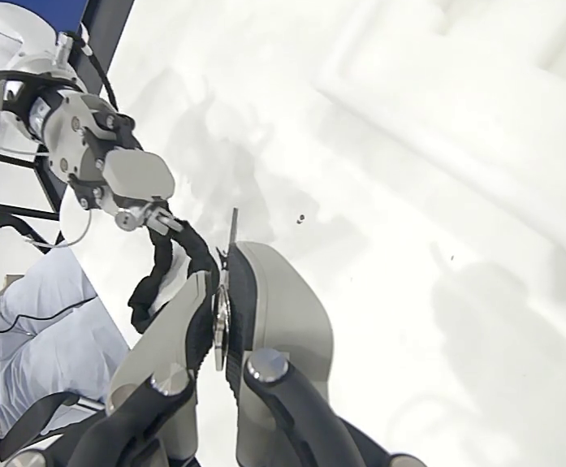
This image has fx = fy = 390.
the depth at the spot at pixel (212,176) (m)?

0.452

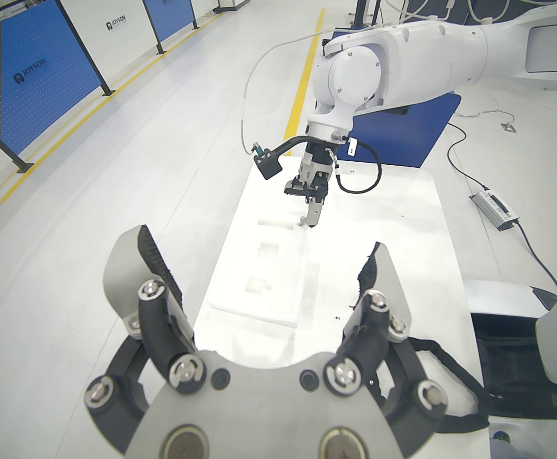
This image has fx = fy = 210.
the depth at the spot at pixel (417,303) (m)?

0.453

